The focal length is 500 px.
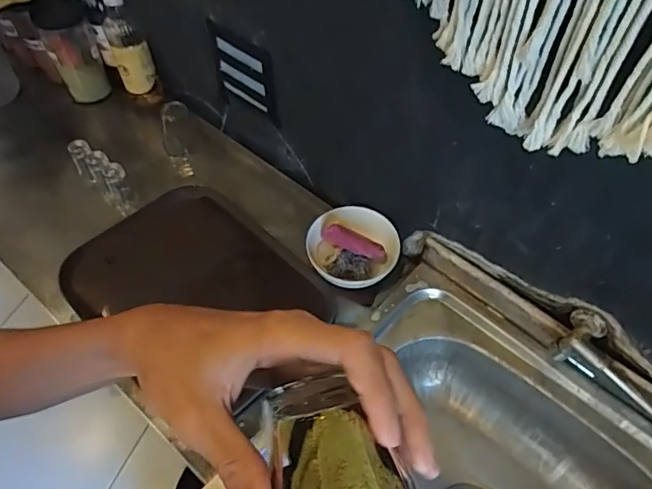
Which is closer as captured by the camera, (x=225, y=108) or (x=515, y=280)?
(x=515, y=280)

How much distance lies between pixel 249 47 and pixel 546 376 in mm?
692

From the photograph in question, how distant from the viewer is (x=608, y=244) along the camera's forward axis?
0.569 m

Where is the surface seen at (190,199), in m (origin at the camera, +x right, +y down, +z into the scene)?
(-0.247, -0.083, 0.948)

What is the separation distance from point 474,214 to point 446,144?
113mm

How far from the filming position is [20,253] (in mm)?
955

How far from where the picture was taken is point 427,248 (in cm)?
79.9

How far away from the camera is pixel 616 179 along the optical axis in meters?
0.517

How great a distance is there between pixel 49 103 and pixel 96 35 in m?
0.202

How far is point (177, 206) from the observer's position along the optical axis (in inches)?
37.30

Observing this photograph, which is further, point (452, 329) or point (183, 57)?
point (183, 57)

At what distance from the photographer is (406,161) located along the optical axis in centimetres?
79.7

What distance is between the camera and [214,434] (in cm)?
22.9

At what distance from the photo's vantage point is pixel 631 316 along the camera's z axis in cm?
60.9

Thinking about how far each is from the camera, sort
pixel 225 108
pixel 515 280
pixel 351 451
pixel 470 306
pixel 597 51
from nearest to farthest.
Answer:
pixel 351 451
pixel 597 51
pixel 515 280
pixel 470 306
pixel 225 108

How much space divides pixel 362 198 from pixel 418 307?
221 millimetres

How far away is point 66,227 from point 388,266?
24.69 inches

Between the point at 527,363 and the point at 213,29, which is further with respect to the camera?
the point at 213,29

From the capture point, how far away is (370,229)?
82.3 cm

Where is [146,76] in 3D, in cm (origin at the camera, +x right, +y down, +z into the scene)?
(-36.4, -34.1, 105.2)

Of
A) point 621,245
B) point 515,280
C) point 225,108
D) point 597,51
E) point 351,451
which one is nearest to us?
point 351,451

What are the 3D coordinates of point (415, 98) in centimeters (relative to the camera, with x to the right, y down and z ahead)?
(13.0, -21.2, 72.3)

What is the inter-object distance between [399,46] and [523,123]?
0.266 meters
